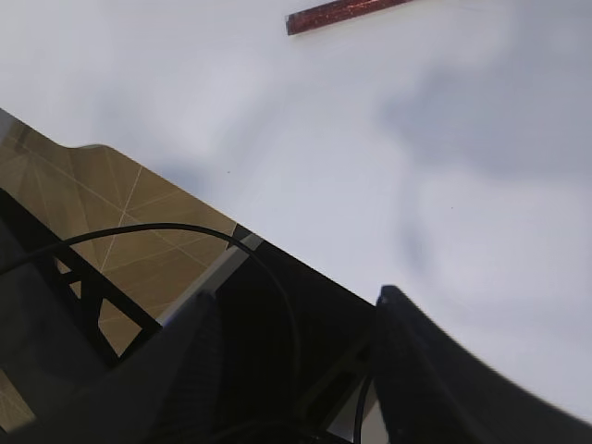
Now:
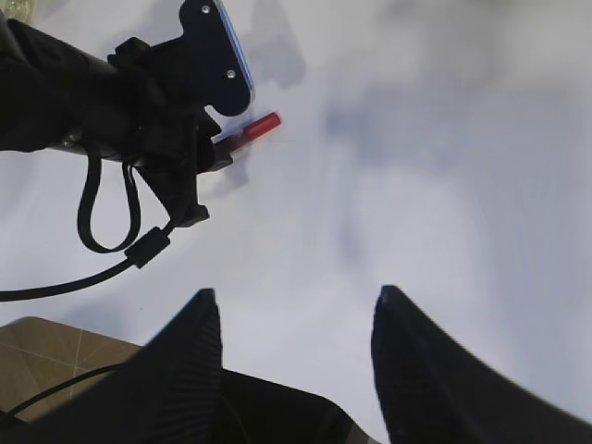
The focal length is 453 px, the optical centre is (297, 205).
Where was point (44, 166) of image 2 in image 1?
out of view
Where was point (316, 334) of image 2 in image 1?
[428, 261]
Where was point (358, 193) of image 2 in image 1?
[549, 102]
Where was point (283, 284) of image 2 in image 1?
[405, 191]
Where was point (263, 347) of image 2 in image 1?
[357, 255]
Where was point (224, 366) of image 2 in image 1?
[305, 262]
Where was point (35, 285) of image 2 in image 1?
[115, 112]
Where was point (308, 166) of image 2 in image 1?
[489, 49]
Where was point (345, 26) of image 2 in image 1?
out of view
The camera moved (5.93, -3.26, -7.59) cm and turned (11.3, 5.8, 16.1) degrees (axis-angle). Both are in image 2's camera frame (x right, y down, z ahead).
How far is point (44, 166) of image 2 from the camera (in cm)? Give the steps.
Match in image 1: out of view, so can't triangulate
Estimated depth ≈ 47.7 cm
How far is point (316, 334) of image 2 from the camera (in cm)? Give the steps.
Match in image 1: (428, 261)
Lens distortion: small
With the camera's turn undone = (428, 261) rotated by (-11.3, -5.8, -16.1) degrees = (407, 318)
Shift in x = 407 − 316 = 91 px
Pixels from centre = 407 − 297 = 110 px
Depth = (focal length × move right − pixels from centre × move ahead) ÷ shift = (453 × 5.93 − 110 × (-7.59)) ÷ 91 = (2686.29 − (-834.9)) ÷ 91 = 3521.19 ÷ 91 = 38.7 cm
